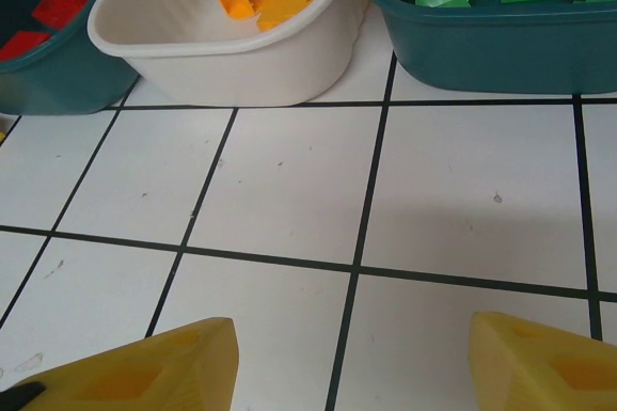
Which way, left or right, should the white container located at (157,17) be dragged across the image to reach the white tile located at (477,186)? -> right
What is the depth of the white container located at (157,17) relative to the teal container located at (549,47), as seen from the camera: closer or farther? -> farther
Across the image, toward the white container located at (157,17), which way does the teal container located at (549,47) need to go? Left or right? -> left
